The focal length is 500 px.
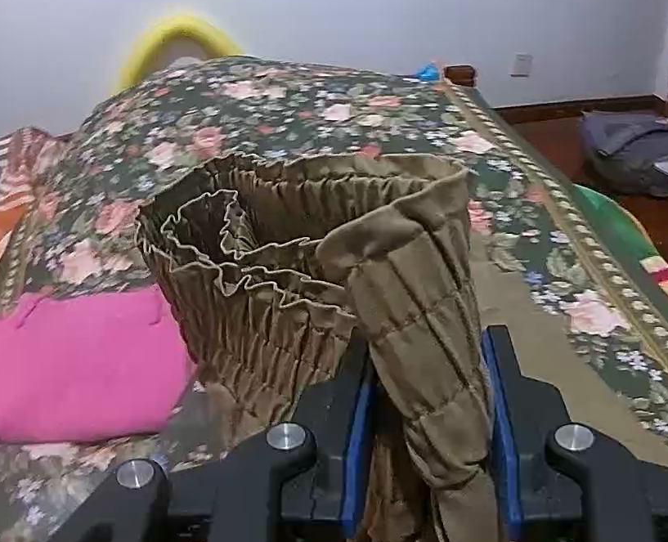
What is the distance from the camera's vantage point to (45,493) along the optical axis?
278 millimetres

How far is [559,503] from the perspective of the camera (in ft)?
0.211

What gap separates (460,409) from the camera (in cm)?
9.1

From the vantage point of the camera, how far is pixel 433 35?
1572 millimetres

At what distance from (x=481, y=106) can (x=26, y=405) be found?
0.662 m

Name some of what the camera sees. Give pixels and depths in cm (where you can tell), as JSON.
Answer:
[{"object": "pink cushion", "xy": [54, 368], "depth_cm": 37.8}, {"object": "backpack", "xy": [651, 147], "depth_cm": 130.9}, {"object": "pants", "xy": [299, 262]}]

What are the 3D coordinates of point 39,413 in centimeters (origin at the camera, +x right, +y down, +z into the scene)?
(-24.0, 11.7, 34.2)

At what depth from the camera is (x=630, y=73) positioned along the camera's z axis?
1.878m

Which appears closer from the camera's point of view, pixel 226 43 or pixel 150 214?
pixel 150 214

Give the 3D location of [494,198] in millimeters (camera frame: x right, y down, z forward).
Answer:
(168, -76, 507)

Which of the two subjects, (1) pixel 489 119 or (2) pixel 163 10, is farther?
(2) pixel 163 10

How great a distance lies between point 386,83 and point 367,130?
0.151 m

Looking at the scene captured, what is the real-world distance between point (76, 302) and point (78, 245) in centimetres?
12.9

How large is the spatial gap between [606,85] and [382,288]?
7.573 feet

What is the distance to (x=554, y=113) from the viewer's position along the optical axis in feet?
6.181

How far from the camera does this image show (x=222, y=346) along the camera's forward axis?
0.171 meters

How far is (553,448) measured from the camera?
0.237 ft

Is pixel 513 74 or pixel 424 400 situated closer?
pixel 424 400
